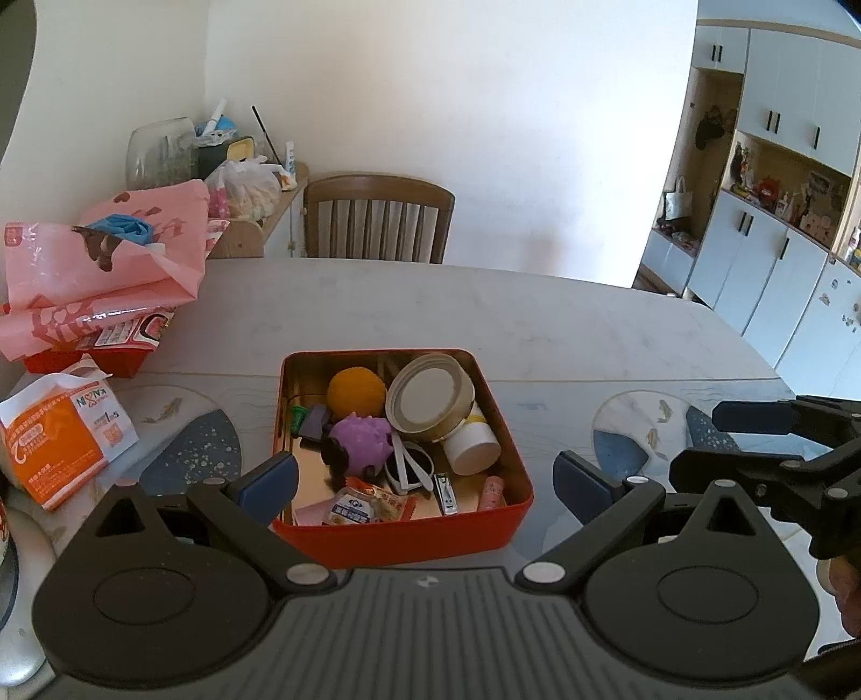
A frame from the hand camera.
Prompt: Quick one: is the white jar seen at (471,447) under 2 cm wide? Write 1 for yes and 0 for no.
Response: 0

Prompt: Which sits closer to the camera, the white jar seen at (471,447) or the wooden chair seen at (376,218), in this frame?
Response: the white jar

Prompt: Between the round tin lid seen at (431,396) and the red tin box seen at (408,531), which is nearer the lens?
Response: the red tin box

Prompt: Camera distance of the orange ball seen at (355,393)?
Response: 34 cm

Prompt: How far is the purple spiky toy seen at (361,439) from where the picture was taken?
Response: 30 cm

